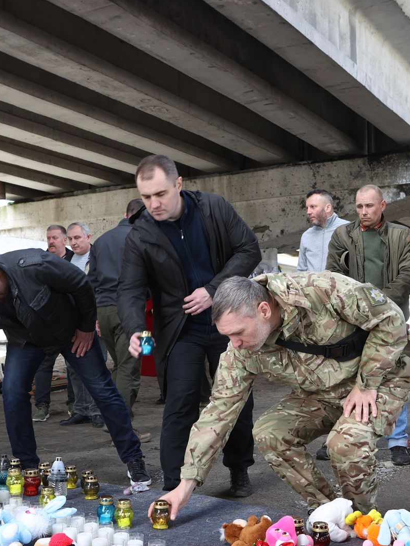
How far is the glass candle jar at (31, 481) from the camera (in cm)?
385.4
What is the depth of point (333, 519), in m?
2.979
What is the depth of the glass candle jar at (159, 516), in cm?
320.7
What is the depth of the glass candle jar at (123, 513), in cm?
330.1
